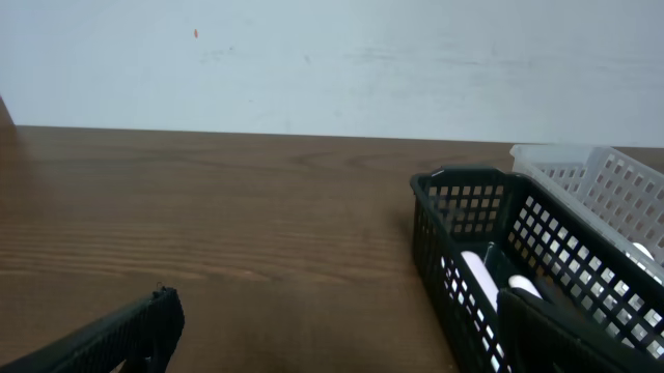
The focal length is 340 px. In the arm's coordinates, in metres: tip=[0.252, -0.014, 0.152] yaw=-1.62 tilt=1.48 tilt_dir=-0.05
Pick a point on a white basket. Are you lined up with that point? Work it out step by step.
White basket: pixel (605, 184)
Where the gripper would land if lowered vertically: below the image
Error right in the image ≈ 0.318 m
Error up in the image ≈ 0.268 m
Image right, in the arm's axes = (cos(yaw), sin(yaw)) = (cos(-1.62), sin(-1.62)) = (-0.049, -0.999)
Image up, in the arm's axes = (-sin(yaw), cos(yaw)) = (0.999, -0.049)
Move = error right × image right + error up × image up = 0.318 × (-0.049, -0.999) + 0.268 × (0.999, -0.049) = (0.252, -0.331) m
Goal = tip + move = (0.252, -0.014) + (0.252, -0.331) = (0.504, -0.345) m
Distance to move = √(0.252² + (-0.331)²) = 0.416 m
Lined up (within 0.02 m)? 0.416 ≥ 0.02, so no
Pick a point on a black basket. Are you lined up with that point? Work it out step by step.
Black basket: pixel (482, 207)
Where the gripper would land if lowered vertically: below the image
Error right in the image ≈ 0.165 m
Error up in the image ≈ 0.230 m
Image right, in the arm's axes = (cos(yaw), sin(yaw)) = (cos(-1.62), sin(-1.62)) = (-0.049, -0.999)
Image up, in the arm's axes = (-sin(yaw), cos(yaw)) = (0.999, -0.049)
Move = error right × image right + error up × image up = 0.165 × (-0.049, -0.999) + 0.230 × (0.999, -0.049) = (0.222, -0.176) m
Goal = tip + move = (0.252, -0.014) + (0.222, -0.176) = (0.474, -0.190) m
Distance to move = √(0.222² + (-0.176)²) = 0.283 m
Lined up (within 0.02 m)? 0.283 ≥ 0.02, so no
